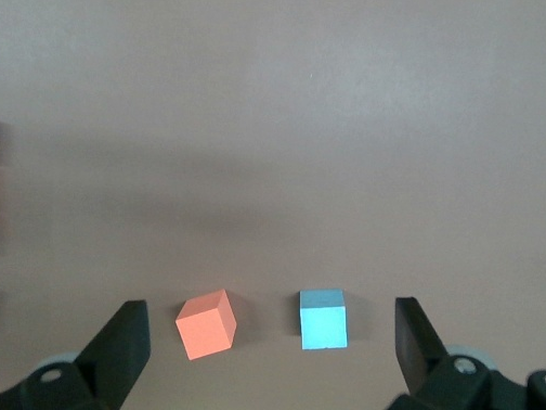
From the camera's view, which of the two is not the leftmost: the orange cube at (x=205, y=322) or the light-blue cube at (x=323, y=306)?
the light-blue cube

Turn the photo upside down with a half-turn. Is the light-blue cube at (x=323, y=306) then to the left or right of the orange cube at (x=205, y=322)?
left

